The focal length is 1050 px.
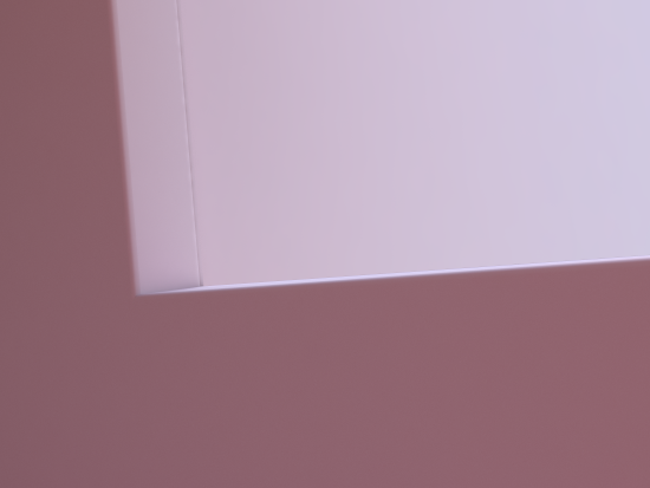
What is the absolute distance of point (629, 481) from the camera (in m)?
1.85

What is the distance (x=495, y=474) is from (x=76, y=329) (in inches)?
57.7

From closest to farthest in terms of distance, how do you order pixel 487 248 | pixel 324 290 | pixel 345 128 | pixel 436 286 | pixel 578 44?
pixel 436 286 < pixel 324 290 < pixel 345 128 < pixel 487 248 < pixel 578 44

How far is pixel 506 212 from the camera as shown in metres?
4.27

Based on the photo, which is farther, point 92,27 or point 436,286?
point 92,27

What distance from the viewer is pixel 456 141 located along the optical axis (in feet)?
13.3

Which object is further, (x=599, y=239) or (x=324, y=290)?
(x=599, y=239)

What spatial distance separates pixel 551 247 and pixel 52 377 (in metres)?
2.27

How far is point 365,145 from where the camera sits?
368 cm

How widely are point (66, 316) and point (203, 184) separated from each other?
1.85 ft

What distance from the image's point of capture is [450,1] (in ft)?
13.5

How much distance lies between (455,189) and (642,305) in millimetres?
2238

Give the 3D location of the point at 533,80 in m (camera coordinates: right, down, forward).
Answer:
(0.87, -0.69, 4.49)

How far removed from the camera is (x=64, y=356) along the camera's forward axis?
10.1 ft

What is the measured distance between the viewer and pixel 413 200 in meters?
3.85

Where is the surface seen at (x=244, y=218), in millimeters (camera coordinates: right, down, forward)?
(-252, -81, 3243)

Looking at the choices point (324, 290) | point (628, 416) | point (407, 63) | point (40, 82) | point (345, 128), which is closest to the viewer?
point (628, 416)

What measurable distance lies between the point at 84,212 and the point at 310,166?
83 centimetres

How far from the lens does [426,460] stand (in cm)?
216

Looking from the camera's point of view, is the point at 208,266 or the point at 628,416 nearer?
the point at 628,416

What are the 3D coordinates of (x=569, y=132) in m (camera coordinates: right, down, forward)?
(1.06, -0.48, 4.66)

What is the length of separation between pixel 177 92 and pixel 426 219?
1.25 metres

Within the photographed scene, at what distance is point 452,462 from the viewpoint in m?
2.11
